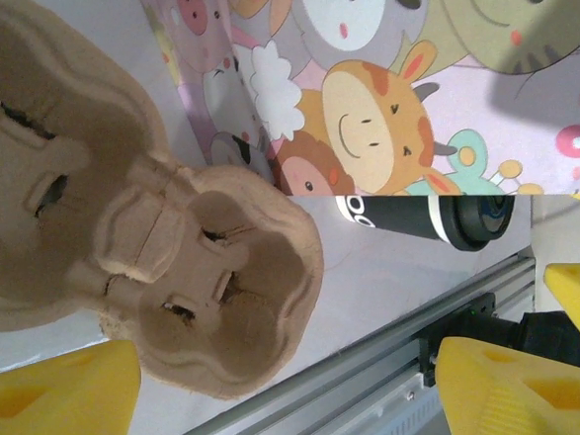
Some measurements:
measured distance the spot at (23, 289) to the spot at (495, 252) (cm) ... 61.7
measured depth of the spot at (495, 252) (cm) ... 59.8
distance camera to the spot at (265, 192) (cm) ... 19.7
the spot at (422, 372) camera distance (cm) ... 45.4
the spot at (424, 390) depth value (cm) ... 46.5
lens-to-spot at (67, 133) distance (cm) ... 16.6
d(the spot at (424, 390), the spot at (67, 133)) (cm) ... 46.2
